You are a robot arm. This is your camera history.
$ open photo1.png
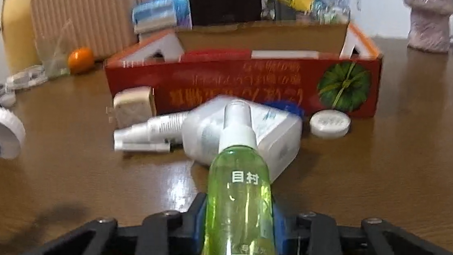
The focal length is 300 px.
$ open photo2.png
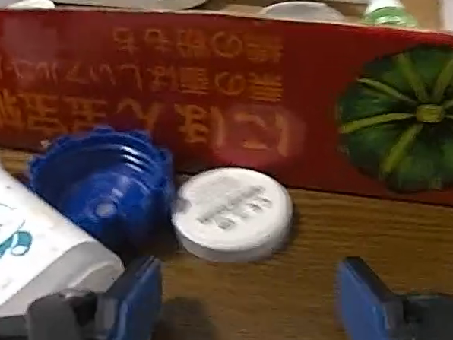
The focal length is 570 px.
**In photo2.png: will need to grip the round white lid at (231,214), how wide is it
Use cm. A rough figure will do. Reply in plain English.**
The round white lid at (231,214) is approximately 4 cm in width.

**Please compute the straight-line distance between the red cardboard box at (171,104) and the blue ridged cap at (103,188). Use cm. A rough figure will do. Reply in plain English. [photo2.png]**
In the real scene, the red cardboard box at (171,104) and the blue ridged cap at (103,188) are separated by 4 cm, point to point.

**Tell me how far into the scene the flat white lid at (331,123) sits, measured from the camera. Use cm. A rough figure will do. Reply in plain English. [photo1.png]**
The flat white lid at (331,123) sits 29 cm from the camera.

